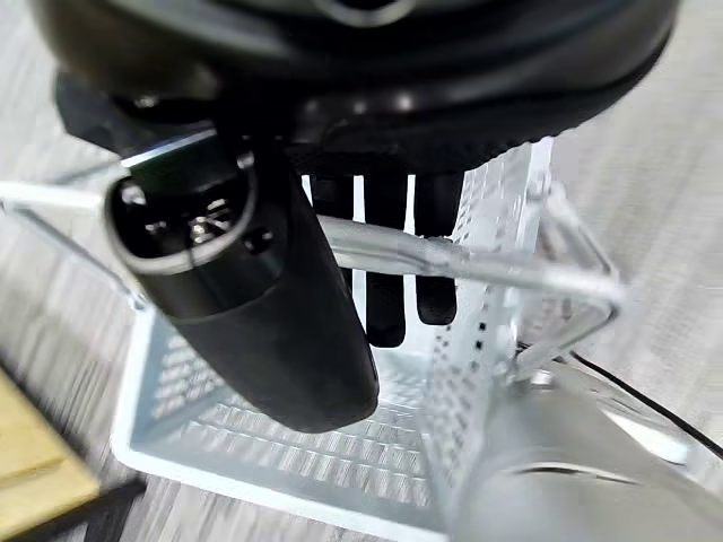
lens-to-pixel (x=680, y=185) distance (metres):
0.526
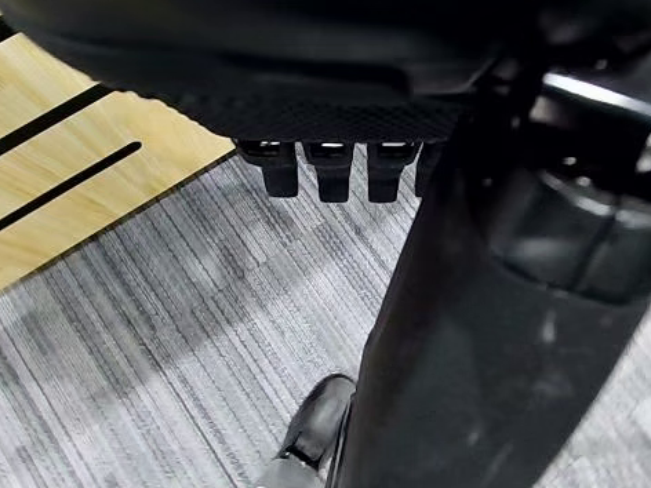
lens-to-pixel (x=148, y=481) distance (metres):
0.584
